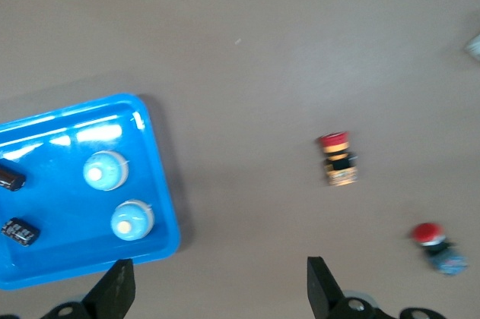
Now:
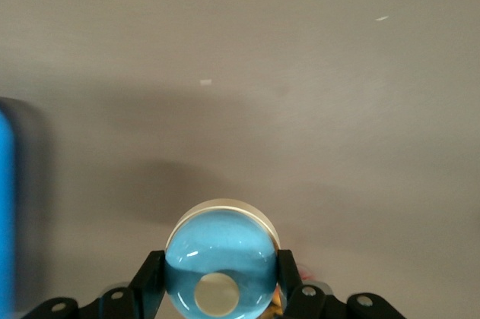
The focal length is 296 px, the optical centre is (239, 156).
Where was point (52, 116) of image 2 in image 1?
[159, 96]
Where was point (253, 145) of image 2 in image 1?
[277, 68]
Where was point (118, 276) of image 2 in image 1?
[225, 182]
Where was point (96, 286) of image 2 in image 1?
[214, 194]
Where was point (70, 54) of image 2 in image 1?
[158, 57]
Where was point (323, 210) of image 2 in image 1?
[336, 92]
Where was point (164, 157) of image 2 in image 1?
[228, 95]
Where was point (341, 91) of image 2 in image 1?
[316, 16]
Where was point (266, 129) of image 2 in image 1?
[281, 55]
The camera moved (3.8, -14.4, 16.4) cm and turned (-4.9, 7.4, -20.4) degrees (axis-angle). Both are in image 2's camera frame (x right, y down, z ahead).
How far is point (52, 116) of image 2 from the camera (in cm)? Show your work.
Match in image 1: (159, 96)
Lens distortion: small
With the camera's turn undone = (159, 96) rotated by (4.9, -7.4, 20.4) degrees = (147, 34)
Shift in x = 147 - 52 = 95 px
Pixels from centre = 147 - 239 = -92 px
Depth = (focal length * move right - pixels from centre * move ahead) / shift = (296 * 3.8 - (-92) * 16.4) / 95 = (1124.8 - (-1508.8)) / 95 = 2633.6 / 95 = 27.7 cm
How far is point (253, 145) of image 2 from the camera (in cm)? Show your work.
Match in image 1: (277, 68)
Lens distortion: small
With the camera's turn undone = (277, 68) rotated by (4.9, -7.4, 20.4) degrees = (273, 54)
Shift in y = 54 - 145 = -91 px
Pixels from centre = 54 - 156 = -102 px
Depth = (focal length * move down - pixels from centre * move ahead) / shift = (296 * (-14.4) - (-102) * 16.4) / (-91) = (-4262.4 - (-1672.8)) / (-91) = -2589.6 / (-91) = 28.5 cm
